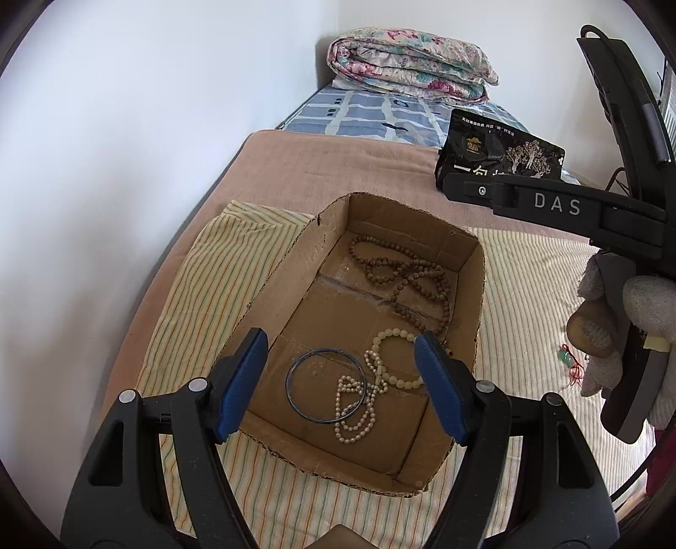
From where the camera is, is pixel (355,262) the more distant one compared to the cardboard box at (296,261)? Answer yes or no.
Yes
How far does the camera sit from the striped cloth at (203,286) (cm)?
27.2
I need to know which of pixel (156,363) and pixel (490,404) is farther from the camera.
pixel (156,363)
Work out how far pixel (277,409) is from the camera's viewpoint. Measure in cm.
19.6
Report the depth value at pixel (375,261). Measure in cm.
29.2
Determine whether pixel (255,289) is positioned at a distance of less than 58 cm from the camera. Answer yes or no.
Yes
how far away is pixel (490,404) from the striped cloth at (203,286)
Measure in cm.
29.3
